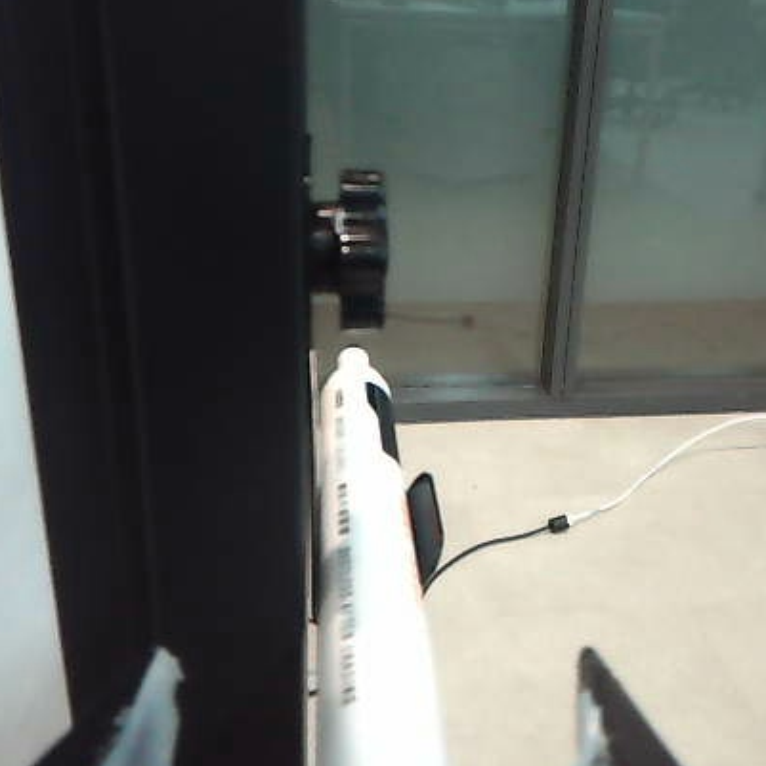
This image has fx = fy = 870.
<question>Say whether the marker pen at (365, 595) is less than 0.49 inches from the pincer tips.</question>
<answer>No</answer>
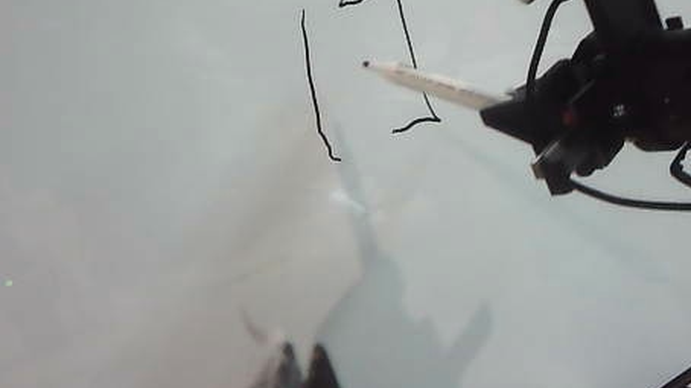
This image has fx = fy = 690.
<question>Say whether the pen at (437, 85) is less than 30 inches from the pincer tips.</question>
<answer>Yes</answer>
